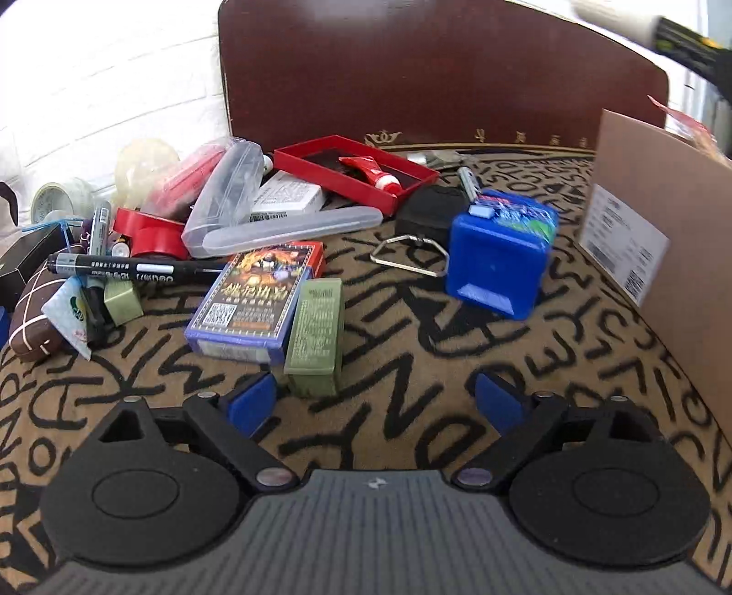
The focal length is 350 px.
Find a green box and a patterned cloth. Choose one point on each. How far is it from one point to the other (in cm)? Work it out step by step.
Green box: at (315, 339), depth ≈ 15.2 cm
Patterned cloth: at (389, 321), depth ≈ 18.0 cm
Offset across the image ≈ 3.5 cm
Depth offset = 18.0 - 15.2 = 2.8 cm
Distance = sqrt(offset across the image^2 + depth offset^2) = sqrt(3.5^2 + 2.8^2) = 4.5 cm
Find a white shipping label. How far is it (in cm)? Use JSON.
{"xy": [625, 238], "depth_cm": 17.8}
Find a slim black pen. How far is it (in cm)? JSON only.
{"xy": [132, 268], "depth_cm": 17.3}
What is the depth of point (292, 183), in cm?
27.4
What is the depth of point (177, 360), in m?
0.16
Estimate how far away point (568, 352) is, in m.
0.16
